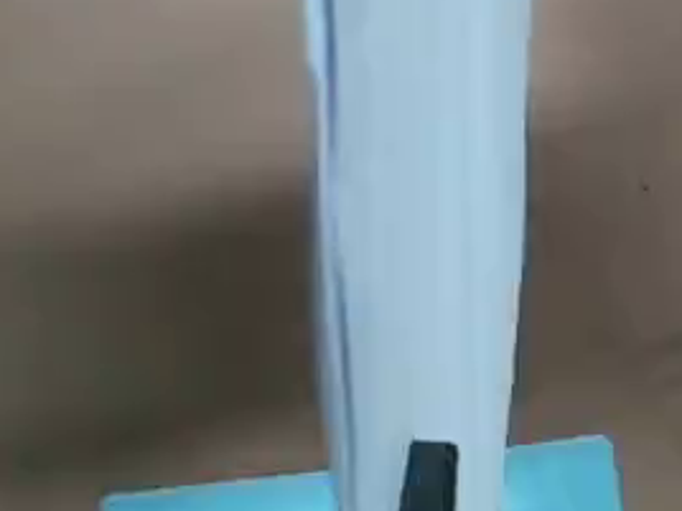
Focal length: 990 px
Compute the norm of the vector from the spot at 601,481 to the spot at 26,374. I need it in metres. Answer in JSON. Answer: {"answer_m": 0.337}
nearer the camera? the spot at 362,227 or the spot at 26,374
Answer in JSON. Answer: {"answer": "spot at 362,227"}
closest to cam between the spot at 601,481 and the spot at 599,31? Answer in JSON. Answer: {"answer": "spot at 599,31"}
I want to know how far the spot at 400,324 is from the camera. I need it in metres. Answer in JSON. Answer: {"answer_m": 0.132}
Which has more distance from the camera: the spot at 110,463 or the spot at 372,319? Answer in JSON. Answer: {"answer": "spot at 110,463"}
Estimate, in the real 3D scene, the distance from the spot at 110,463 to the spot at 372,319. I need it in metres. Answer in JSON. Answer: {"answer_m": 0.529}
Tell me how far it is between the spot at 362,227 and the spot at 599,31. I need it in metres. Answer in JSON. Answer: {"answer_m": 0.405}
